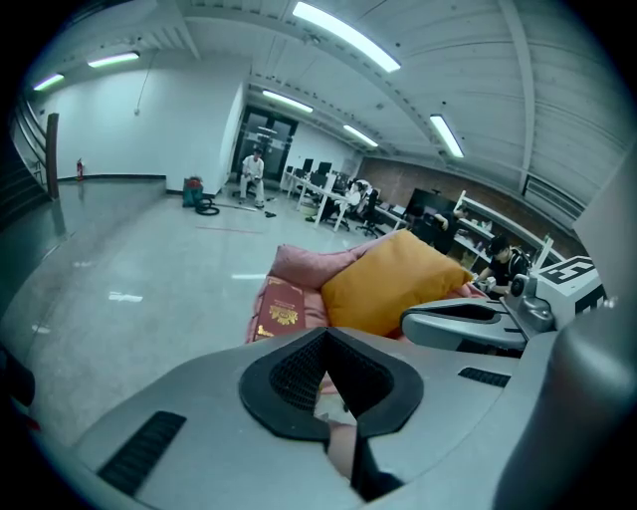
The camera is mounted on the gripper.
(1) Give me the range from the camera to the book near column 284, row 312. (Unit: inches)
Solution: about 19.9 inches
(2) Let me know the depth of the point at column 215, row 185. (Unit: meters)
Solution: about 2.377 meters
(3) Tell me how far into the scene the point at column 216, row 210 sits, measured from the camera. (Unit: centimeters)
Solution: about 204.6 centimeters
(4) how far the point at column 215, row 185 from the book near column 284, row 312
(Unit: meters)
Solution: about 3.058 meters
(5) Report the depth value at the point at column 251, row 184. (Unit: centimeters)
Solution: about 283.1 centimeters
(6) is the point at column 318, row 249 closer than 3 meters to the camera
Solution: yes
